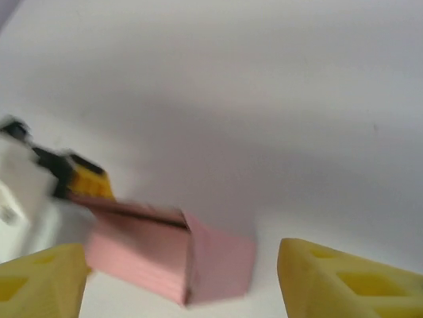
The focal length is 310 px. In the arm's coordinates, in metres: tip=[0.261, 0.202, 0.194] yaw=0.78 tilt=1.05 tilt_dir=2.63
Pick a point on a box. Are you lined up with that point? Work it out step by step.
Box: at (174, 254)
Going straight down, the gripper lands at: (280, 288)
Gap right in the picture ≈ -0.034 m
Gap up in the picture ≈ 0.011 m
Picture right, in the arm's axes = (cos(yaw), sin(yaw)) = (cos(0.78), sin(0.78)) = (0.711, 0.703)
Picture up, in the arm's axes = (-sin(yaw), cos(yaw)) = (-0.703, 0.711)
Move = gap right × picture right + gap up × picture up = -0.034 × (0.711, 0.703) + 0.011 × (-0.703, 0.711) = (-0.032, -0.016) m
Target = tip + move = (0.261, 0.202) + (-0.032, -0.016) = (0.229, 0.186) m
Length of the move = √((-0.032)² + (-0.016)²) = 0.036 m
Lined up (within 0.02 m)? 0.036 ≥ 0.02, so no
